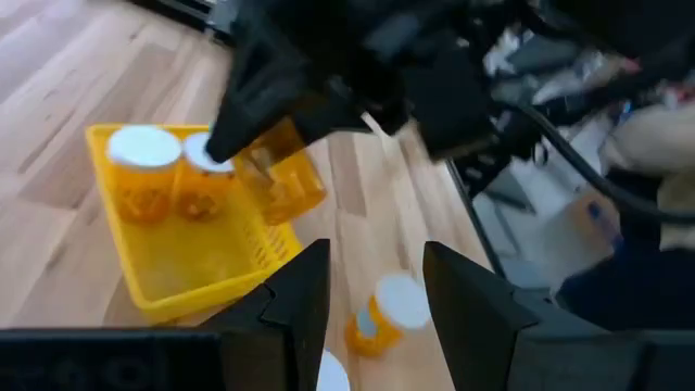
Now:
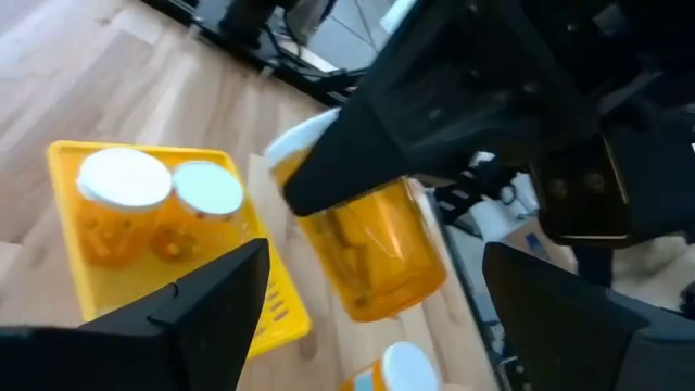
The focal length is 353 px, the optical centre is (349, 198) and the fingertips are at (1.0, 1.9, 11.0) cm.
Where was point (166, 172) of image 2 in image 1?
[177, 140]
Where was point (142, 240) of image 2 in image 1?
[168, 204]
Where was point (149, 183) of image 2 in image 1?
[162, 148]
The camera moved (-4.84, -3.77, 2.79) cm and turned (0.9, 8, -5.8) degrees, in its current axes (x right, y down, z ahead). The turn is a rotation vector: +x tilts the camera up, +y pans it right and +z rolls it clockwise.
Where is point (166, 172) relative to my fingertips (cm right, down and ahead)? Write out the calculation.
Match in image 1: (177, 140)
Lens distortion: small
Without the rotation = (177, 140) rotated by (-0.9, -8, 5.8) degrees = (119, 120)
Shift in y = 120 - 172 = -52 px
Pixels from centre = 120 - 198 = -78 px
Depth = (focal length * move down - pixels from centre * move ahead) / shift = (353 * (-3.77) - (-78) * 2.79) / (-52) = (-1330.81 - (-217.62)) / (-52) = -1113.19 / (-52) = 21.4 cm
Right of the camera = (x - centre x) * depth / focal length = (166 - 349) * 21.4 / 353 = -11.1 cm
Down from the camera = (y - centre y) * depth / focal length = (172 - 198) * 21.4 / 353 = -1.6 cm
From the fingertips = (right, down, depth) - fingertips = (-11.1, -1.6, 21.4) - (1.0, 1.9, 11.0) = (-12.1, -3.5, 10.4) cm
Is that point where the fingertips would close? no
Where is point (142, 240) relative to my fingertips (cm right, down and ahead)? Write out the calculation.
Match in image 1: (168, 204)
Lens distortion: small
Without the rotation = (168, 204) rotated by (-0.9, -8, 5.8) degrees = (101, 188)
Shift in y = 188 - 240 = -52 px
Pixels from centre = 188 - 198 = -10 px
Depth = (focal length * move down - pixels from centre * move ahead) / shift = (353 * (-3.77) - (-10) * 2.79) / (-52) = (-1330.81 - (-27.9)) / (-52) = -1302.91 / (-52) = 25.1 cm
Right of the camera = (x - centre x) * depth / focal length = (142 - 349) * 25.1 / 353 = -14.7 cm
Down from the camera = (y - centre y) * depth / focal length = (240 - 198) * 25.1 / 353 = 3.0 cm
From the fingertips = (right, down, depth) - fingertips = (-14.7, 3.0, 25.1) - (1.0, 1.9, 11.0) = (-15.7, 1.1, 14.1) cm
Is that point where the fingertips would close? no
